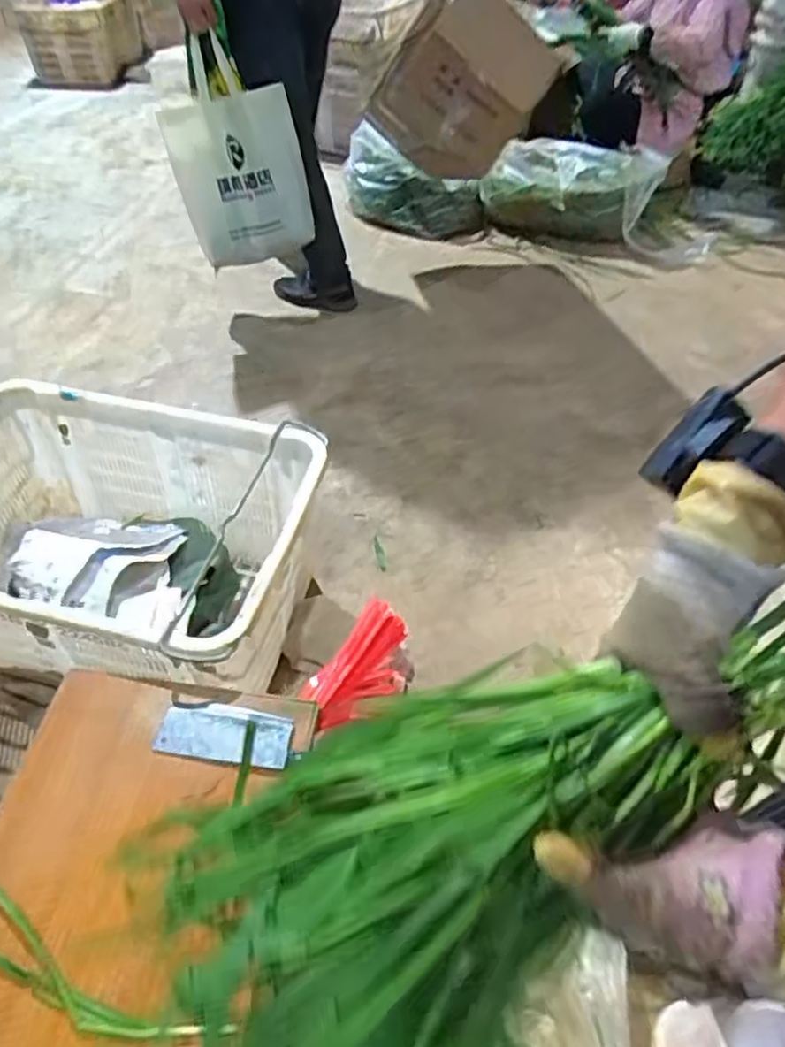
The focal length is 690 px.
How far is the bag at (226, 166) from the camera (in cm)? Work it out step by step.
Opposite edges: (218, 97), (263, 262)
Physical size: about 42.3 cm
Size in the image = sqrt((263 - 218)^2 + (262 - 97)^2) = 171 px
Distance from the camera = focal length * physical size / size in the image = 690 * 42.3 / 171 = 170.7 cm
